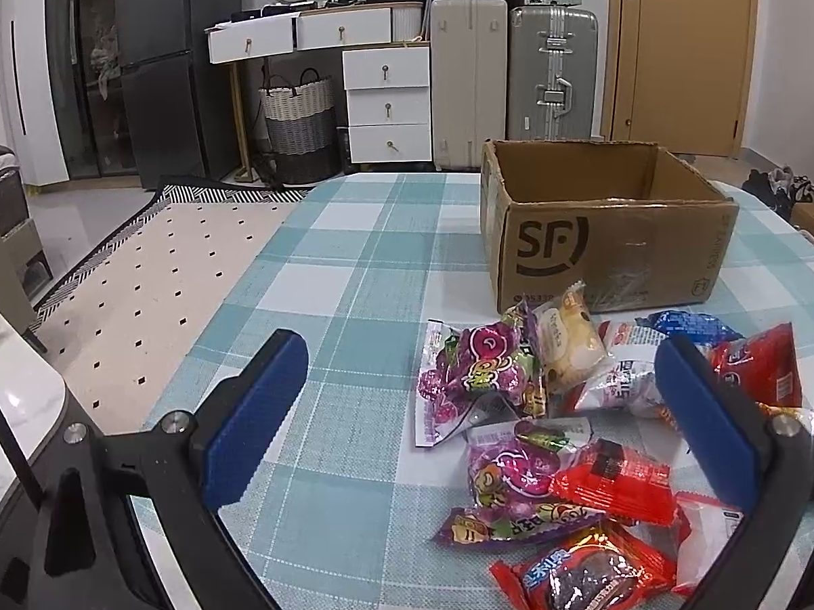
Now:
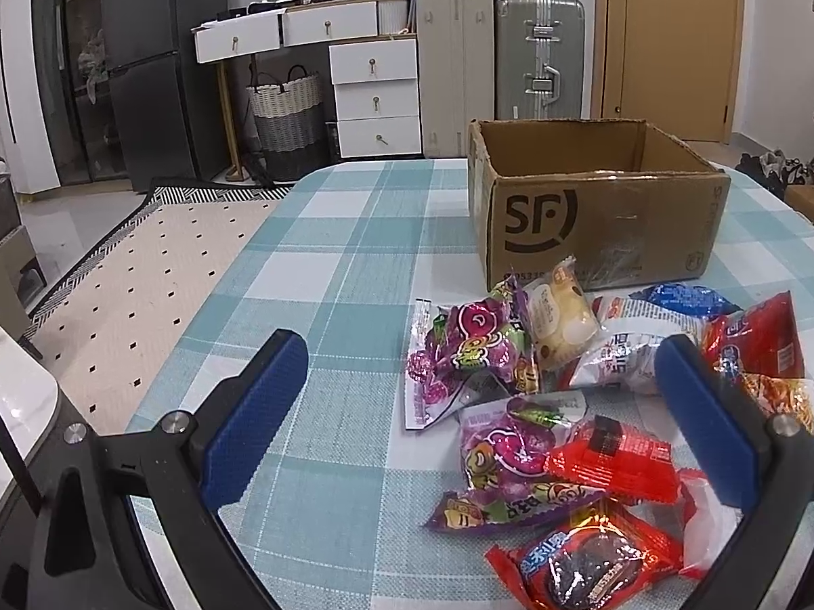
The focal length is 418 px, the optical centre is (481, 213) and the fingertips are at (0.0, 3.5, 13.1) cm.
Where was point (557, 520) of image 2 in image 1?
[559, 538]
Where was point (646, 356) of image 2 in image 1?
[649, 383]
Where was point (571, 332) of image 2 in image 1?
[578, 358]
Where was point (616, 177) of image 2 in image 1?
[627, 205]
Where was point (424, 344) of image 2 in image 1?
[435, 364]
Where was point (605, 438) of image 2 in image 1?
[607, 463]
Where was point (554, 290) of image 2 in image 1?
[563, 315]
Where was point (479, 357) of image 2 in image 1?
[490, 380]
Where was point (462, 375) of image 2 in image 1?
[472, 396]
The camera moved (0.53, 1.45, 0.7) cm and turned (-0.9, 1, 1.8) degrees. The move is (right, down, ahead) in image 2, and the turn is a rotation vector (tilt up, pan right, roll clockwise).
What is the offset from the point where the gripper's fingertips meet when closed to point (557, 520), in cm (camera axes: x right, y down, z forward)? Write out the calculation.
In image 1: (559, 538)
Lens distortion: too large to triangulate
Depth by eye ~ 17.1 cm
Right of the camera ~ 4.0 cm
Down from the camera ~ 16.0 cm
From the fingertips = (right, down, depth) - fingertips = (4.0, 16.0, 17.1) - (0.0, 3.5, 13.1) = (4.0, 12.5, 4.0) cm
Would closing now pinch that exact spot? no
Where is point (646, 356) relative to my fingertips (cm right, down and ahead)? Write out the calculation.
In image 1: (649, 383)
Lens distortion: too large to triangulate
Depth by eye ~ 25.2 cm
Right of the camera ~ 11.0 cm
Down from the camera ~ 9.6 cm
From the fingertips = (right, down, depth) - fingertips = (11.0, 9.6, 25.2) - (0.0, 3.5, 13.1) = (11.0, 6.1, 12.1) cm
Would closing now pinch that exact spot? no
